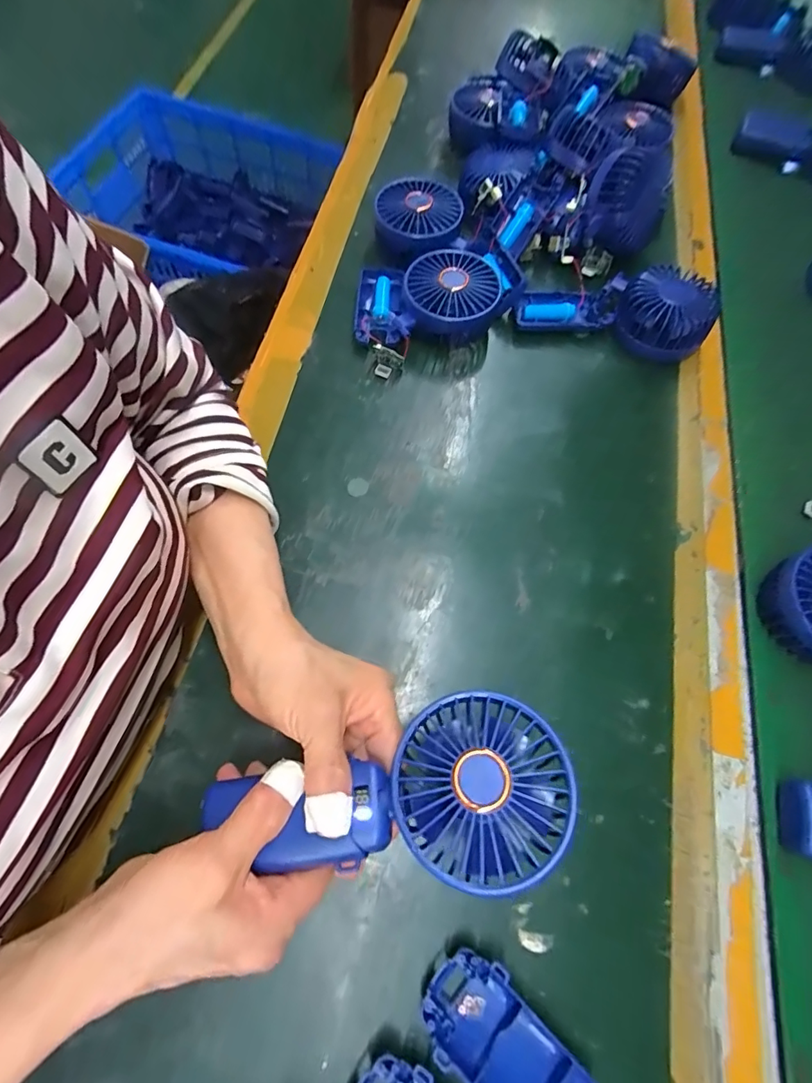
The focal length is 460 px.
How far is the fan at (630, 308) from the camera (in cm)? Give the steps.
Endpoints: (524, 293), (707, 336)
Actual span ≈ 17.5 cm
Span in the image = √((707 − 524)² + (336 − 293)²) = 188 px
Depth = focal length × actual span / span in the image = 460 × 17.5 / 188 = 42.8 cm
